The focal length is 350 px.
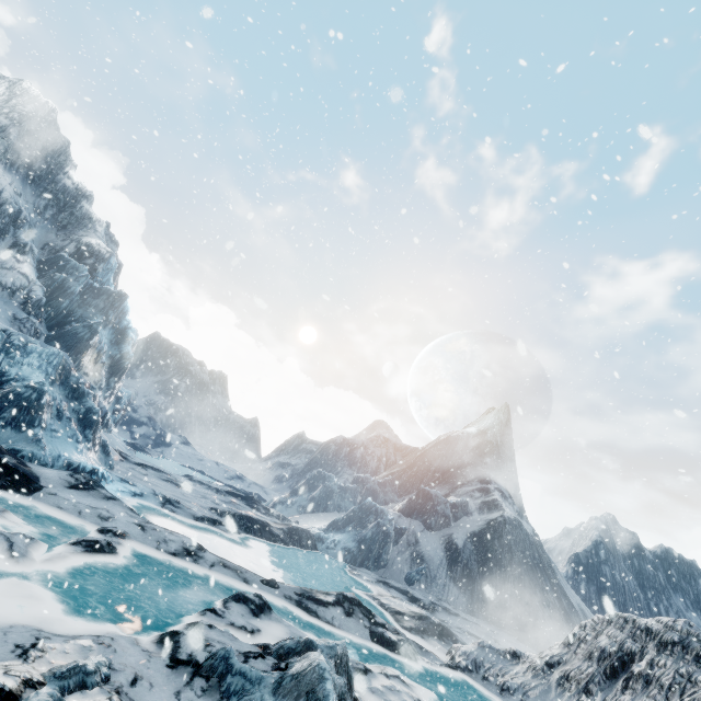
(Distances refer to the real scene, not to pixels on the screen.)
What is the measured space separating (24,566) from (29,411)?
1267 centimetres

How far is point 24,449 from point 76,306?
960 inches

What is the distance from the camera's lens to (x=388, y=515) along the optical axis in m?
38.4

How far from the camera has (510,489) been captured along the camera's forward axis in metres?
59.4

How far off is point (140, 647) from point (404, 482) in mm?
55119

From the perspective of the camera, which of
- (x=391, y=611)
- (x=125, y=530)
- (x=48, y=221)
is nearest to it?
(x=125, y=530)

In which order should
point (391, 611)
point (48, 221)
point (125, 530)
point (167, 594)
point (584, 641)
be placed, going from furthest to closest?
point (48, 221)
point (391, 611)
point (584, 641)
point (125, 530)
point (167, 594)

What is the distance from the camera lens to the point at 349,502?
5025cm

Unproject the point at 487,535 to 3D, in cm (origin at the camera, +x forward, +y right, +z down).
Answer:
(3797, 1489, 1999)

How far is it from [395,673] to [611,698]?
831 centimetres

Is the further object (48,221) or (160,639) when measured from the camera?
(48,221)

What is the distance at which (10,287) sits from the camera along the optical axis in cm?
2805

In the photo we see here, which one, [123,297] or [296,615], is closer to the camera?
[296,615]

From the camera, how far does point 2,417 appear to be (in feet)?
52.8

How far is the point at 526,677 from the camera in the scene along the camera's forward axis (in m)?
14.4

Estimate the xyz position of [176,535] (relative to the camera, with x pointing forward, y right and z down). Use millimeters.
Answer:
(14039, -6954, 7392)

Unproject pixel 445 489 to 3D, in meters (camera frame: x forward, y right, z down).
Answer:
(53.62, 14.50, 21.20)

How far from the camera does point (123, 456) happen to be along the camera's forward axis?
29156 mm

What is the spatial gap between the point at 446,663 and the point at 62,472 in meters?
17.8

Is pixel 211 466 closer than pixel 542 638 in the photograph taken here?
No

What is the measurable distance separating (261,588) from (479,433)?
59567 mm

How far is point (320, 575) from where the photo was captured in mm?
22859

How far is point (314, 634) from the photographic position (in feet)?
38.9
